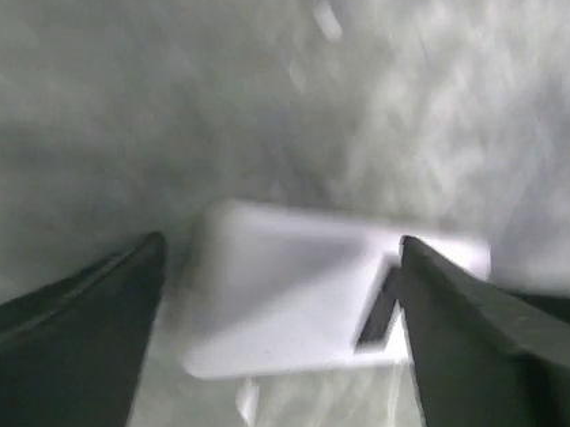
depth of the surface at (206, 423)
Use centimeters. 19.7 centimeters.
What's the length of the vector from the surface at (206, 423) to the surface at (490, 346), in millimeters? 145 millimeters.
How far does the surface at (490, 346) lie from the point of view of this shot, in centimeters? 7.8 centimeters.
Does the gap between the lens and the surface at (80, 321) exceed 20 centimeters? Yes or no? No.
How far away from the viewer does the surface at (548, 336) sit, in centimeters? 7.9 centimeters.
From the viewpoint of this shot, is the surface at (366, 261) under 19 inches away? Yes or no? Yes.
